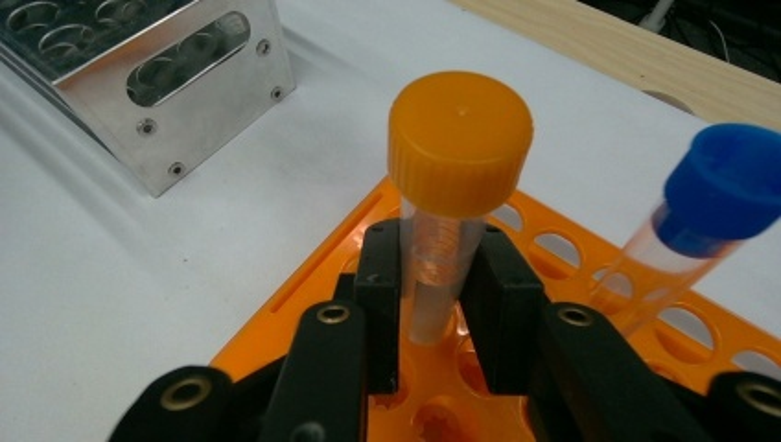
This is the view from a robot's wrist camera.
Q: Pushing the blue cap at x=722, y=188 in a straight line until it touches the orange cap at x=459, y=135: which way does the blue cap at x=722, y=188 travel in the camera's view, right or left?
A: Left.
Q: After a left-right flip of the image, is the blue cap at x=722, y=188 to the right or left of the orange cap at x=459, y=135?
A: Left.
